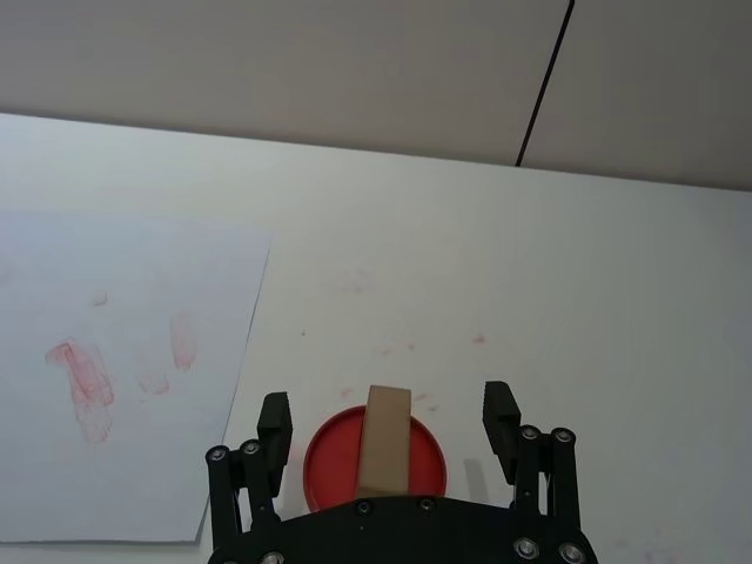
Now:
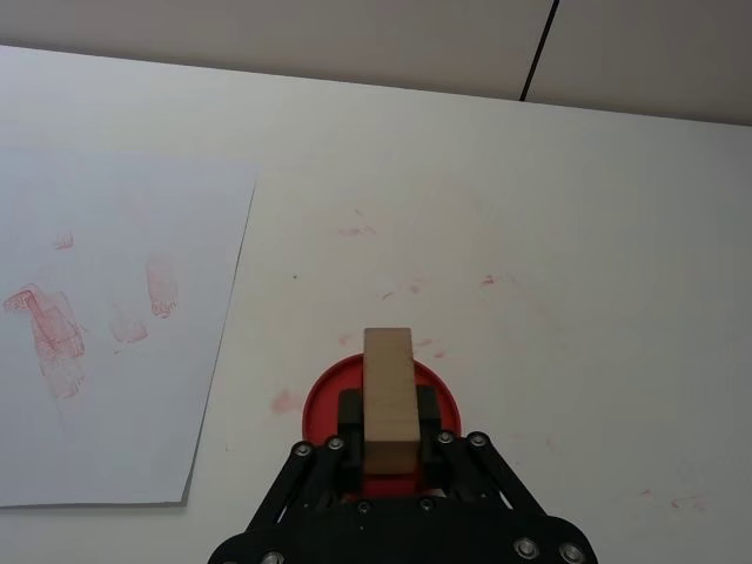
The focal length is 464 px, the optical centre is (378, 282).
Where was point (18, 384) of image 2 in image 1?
[55, 429]
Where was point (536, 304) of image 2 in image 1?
[523, 361]
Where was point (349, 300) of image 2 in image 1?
[351, 355]
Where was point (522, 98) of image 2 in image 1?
[517, 163]
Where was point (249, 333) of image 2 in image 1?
[260, 385]
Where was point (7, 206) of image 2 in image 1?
[52, 267]
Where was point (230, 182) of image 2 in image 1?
[247, 245]
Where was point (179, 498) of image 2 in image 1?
[193, 538]
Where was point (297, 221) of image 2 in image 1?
[306, 282]
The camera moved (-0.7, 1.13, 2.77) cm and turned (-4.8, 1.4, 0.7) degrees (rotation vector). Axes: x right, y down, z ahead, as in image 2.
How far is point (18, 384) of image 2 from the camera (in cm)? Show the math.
Same point in image 1: (55, 429)
Lens distortion: small
Without the rotation = (55, 429) rotated by (4.8, -1.4, -0.7) degrees = (47, 393)
Shift in x = 47 - 18 = 29 px
Pixels from centre = 47 - 378 = -331 px
Depth = (focal length * move right - pixels from centre * move ahead) / shift = (464 * (-0.7) - (-331) * 2.77) / 29 = (-324.8 - (-916.87)) / 29 = 592.07 / 29 = 20.4 cm
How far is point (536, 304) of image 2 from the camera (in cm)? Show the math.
Same point in image 1: (523, 361)
Lens distortion: small
Without the rotation = (523, 361) rotated by (4.8, -1.4, -0.7) degrees = (510, 319)
Shift in x = 510 - 536 = -26 px
Pixels from centre = 510 - 378 = 132 px
Depth = (focal length * move right - pixels from centre * move ahead) / shift = (464 * (-0.7) - 132 * 2.77) / (-26) = (-324.8 - 365.64) / (-26) = -690.44 / (-26) = 26.6 cm
